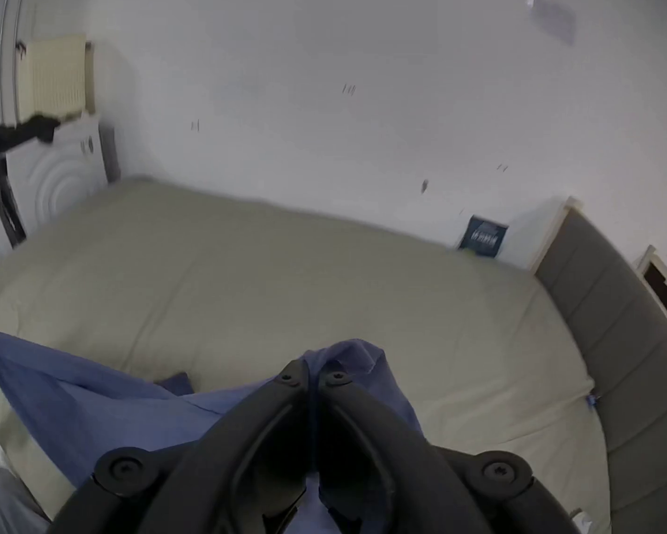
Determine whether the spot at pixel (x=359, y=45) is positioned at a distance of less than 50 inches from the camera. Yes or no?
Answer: yes
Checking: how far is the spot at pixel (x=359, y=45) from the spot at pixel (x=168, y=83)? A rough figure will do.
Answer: 33 inches
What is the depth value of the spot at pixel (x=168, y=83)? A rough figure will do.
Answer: 33 inches
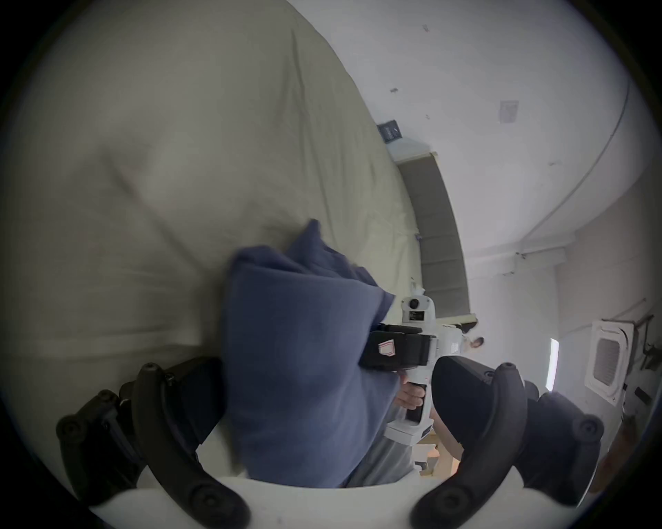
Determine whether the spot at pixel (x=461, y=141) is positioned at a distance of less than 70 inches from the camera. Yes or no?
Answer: yes
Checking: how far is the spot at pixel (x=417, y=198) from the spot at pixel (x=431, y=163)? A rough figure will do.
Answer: 13 inches
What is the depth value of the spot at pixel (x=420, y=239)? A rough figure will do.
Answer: 43 inches
